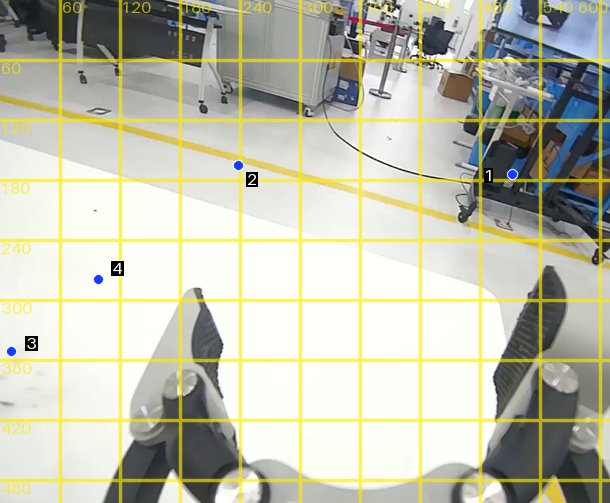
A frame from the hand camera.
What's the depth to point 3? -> 31.8 centimeters.
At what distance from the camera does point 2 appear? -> 221.5 centimeters.
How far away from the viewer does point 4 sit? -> 40.0 centimeters.
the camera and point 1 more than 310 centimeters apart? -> No.
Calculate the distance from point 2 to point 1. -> 199.0 centimeters.
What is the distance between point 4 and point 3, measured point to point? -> 10.8 centimeters.
